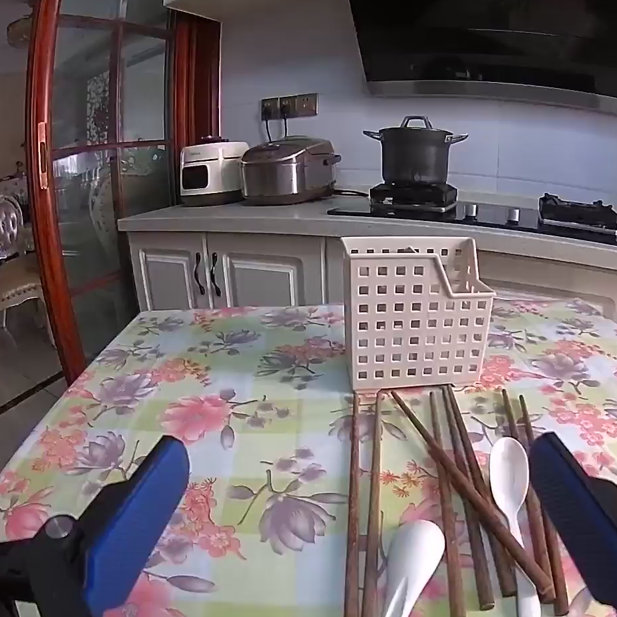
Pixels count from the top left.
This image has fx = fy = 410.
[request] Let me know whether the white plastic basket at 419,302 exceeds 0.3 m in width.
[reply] no
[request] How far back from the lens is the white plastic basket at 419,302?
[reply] 0.388 m
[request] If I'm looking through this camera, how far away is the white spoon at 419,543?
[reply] 0.235 m
